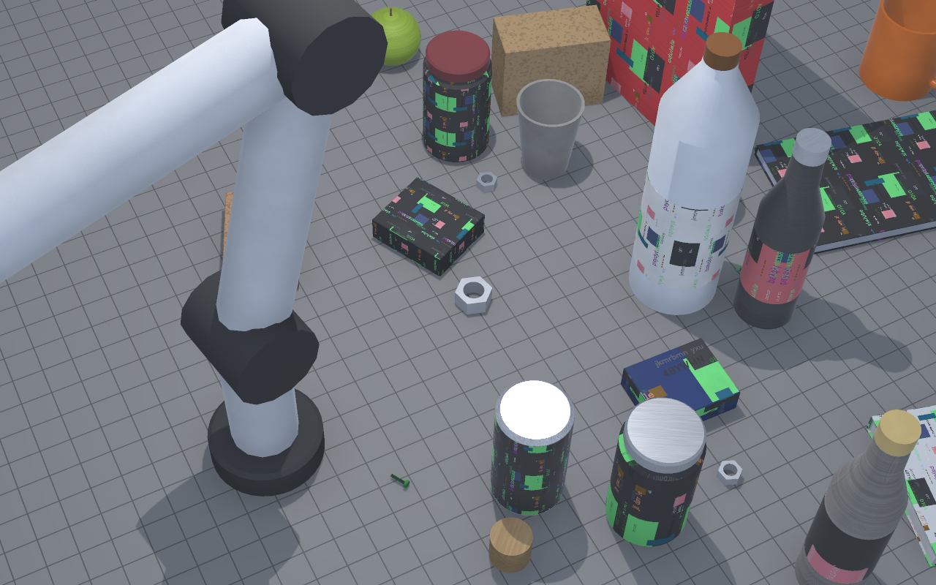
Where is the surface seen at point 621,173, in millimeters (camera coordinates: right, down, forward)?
(163, -126, 1502)

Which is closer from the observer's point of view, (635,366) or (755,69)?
(635,366)

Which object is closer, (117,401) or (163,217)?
(117,401)

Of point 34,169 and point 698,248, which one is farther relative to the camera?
point 698,248

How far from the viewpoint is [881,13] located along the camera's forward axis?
1529mm

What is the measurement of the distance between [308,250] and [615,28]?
0.413 metres

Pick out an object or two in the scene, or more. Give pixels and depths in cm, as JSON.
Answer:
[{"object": "nut", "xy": [486, 178], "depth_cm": 148.7}, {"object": "cup", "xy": [548, 140], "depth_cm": 143.7}]

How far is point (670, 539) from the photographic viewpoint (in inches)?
48.11

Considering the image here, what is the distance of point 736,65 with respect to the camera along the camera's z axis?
3.857 feet

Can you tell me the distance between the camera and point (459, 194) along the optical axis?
1.478 m

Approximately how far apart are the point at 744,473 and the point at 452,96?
1.546 ft

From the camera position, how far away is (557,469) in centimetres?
119.3

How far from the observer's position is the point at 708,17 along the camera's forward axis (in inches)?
54.24

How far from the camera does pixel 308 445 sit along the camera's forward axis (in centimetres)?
124.2

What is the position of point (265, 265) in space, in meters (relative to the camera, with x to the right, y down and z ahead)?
(-0.151, -0.020, 1.055)

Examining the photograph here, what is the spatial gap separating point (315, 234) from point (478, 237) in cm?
16.6

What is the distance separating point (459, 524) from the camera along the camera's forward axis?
1.237 m

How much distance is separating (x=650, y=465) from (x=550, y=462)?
9.0 centimetres
